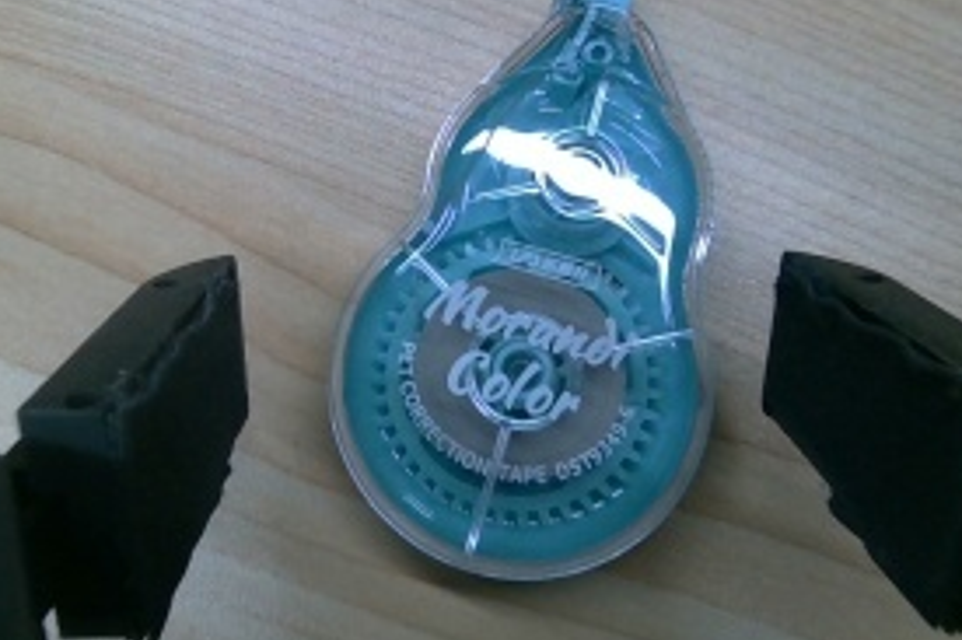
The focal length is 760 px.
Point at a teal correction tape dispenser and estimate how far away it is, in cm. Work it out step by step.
Position in the image: (526, 400)
Edge pixels: (519, 50), (519, 578)
Size in pixels = 578 - 50 = 528 px
Actual size: about 7.5 cm
Distance from the camera = focal length * actual size / size in pixels = 760 * 7.5 / 528 = 10.8 cm
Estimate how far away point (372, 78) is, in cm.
12.8
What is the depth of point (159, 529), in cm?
6.7
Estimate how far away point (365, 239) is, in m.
0.122
